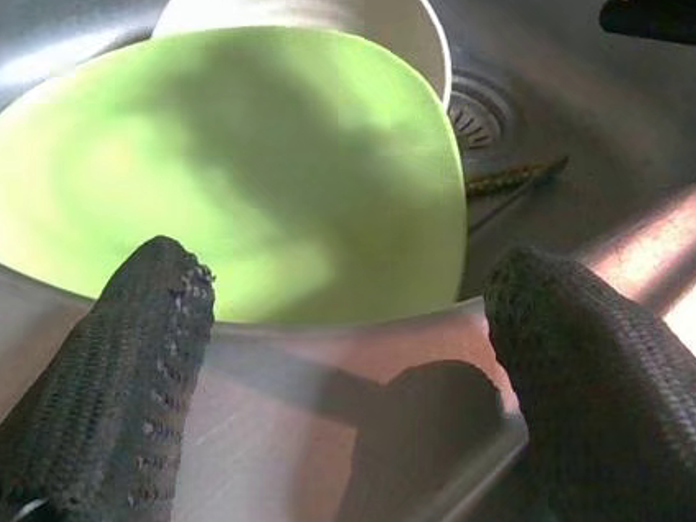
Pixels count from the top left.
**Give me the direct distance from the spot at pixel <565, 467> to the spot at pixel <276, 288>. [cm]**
14.9 cm

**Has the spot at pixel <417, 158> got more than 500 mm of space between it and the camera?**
No

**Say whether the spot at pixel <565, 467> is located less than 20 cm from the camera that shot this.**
Yes

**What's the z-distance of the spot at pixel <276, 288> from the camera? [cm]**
21.9 cm

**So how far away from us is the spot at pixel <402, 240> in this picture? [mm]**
222 mm

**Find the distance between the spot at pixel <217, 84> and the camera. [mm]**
256 mm

